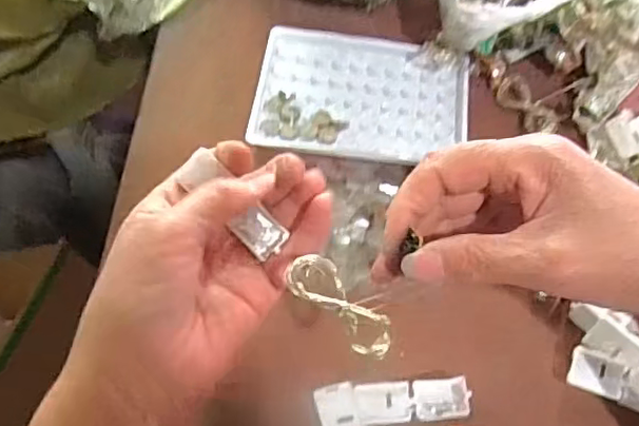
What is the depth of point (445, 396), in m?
0.310
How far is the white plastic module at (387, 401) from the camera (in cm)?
31.6
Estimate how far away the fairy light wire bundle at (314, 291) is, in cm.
26.1
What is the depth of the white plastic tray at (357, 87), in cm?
40.3
